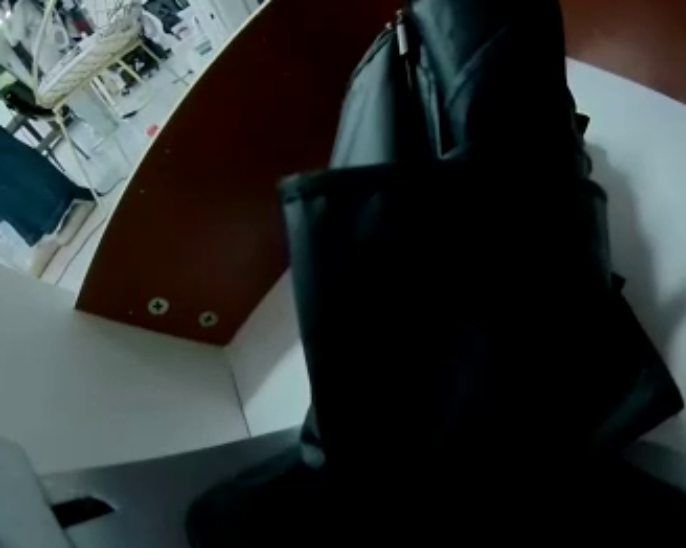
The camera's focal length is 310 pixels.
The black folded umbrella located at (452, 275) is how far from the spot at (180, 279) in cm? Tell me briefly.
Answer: The distance is about 16 cm.
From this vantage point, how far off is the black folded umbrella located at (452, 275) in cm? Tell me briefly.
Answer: Estimated at 7 cm.
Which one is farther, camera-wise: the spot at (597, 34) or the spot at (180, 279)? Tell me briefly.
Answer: The spot at (180, 279) is deeper.
